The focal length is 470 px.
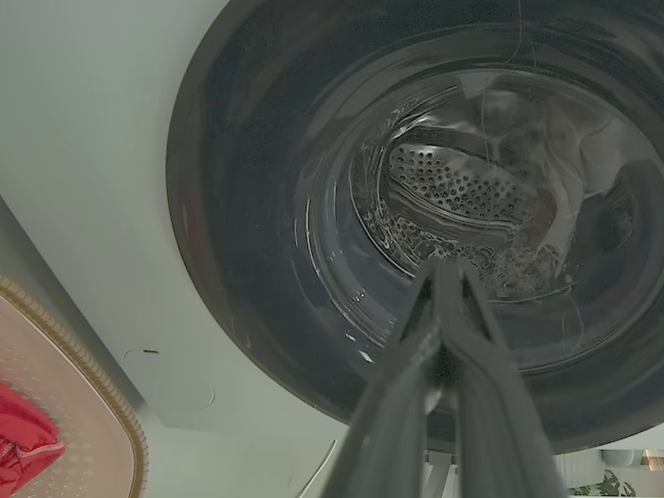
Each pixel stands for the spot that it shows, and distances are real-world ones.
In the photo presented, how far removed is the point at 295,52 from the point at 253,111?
0.168ft

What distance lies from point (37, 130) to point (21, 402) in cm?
22.5

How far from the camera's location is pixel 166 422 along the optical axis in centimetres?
68.2

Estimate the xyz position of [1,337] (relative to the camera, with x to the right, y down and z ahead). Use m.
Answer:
(-0.250, 0.067, 0.415)

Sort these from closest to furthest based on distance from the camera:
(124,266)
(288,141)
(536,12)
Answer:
1. (536,12)
2. (288,141)
3. (124,266)

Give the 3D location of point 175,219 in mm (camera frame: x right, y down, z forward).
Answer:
(-116, -23, 387)

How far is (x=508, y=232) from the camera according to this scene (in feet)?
1.303

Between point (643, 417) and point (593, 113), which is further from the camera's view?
point (643, 417)

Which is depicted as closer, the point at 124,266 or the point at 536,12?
the point at 536,12

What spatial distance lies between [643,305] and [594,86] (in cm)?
19.7

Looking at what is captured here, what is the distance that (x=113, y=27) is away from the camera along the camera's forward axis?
1.111 ft

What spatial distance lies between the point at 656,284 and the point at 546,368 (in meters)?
0.131

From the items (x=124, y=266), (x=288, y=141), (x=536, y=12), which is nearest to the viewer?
(x=536, y=12)

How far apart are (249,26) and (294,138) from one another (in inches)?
3.20

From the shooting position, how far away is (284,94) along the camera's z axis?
31.3 cm

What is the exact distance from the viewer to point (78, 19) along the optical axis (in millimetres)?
343

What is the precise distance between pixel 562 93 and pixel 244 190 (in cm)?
23.7

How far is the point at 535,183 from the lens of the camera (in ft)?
1.176

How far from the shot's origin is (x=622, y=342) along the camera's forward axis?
366 millimetres

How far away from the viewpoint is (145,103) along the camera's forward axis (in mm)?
368

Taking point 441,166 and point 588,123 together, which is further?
point 441,166

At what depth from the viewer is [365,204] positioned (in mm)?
407

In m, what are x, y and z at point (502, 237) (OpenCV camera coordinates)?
(0.153, -0.009, 0.402)
